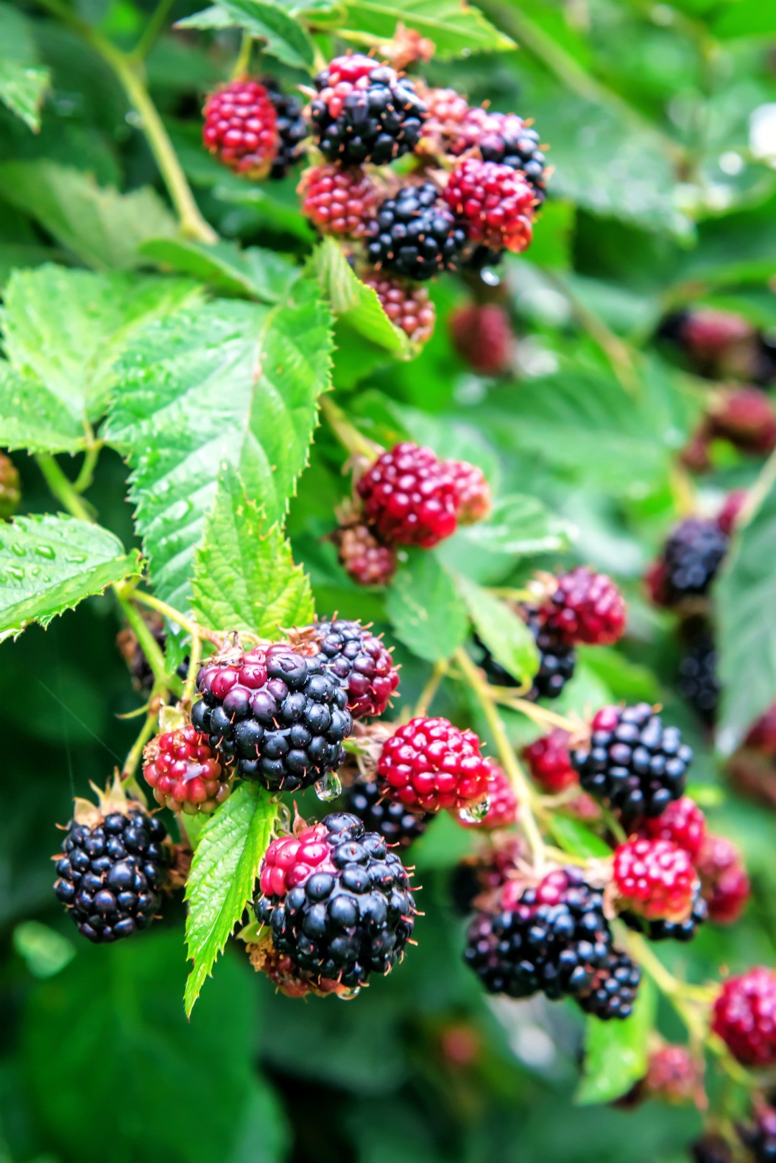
Q: For the berry stem near 506,756 and the pink-red berry near 434,766, whose distance to the camera is larger?
A: The berry stem
Q: To grasp the blackberry near 335,900, what opening width is needed, in cm?
A: 2.2 cm
Q: Quick one: depth of the green leaf near 219,416, in cm?
A: 24.1 cm
Q: I'm about to grab the green leaf near 219,416. How wide is it, in cm?
A: 3.5 cm
Q: Is the pink-red berry near 434,766's width under 3 cm?
A: Yes
